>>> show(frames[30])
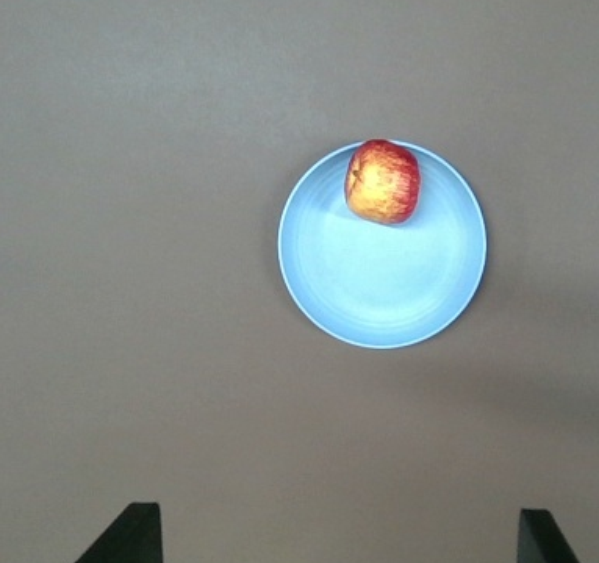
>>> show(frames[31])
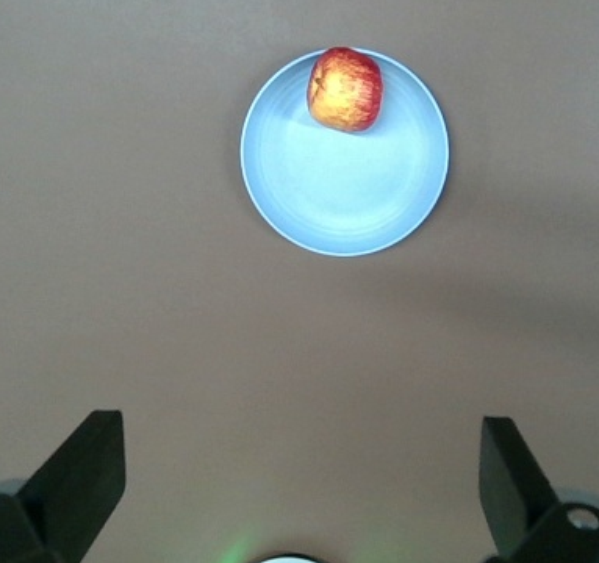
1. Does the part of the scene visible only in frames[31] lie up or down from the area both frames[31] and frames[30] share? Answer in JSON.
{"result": "down"}
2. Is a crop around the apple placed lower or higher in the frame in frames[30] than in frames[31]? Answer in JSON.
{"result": "lower"}
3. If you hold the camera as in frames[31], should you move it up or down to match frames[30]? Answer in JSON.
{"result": "up"}
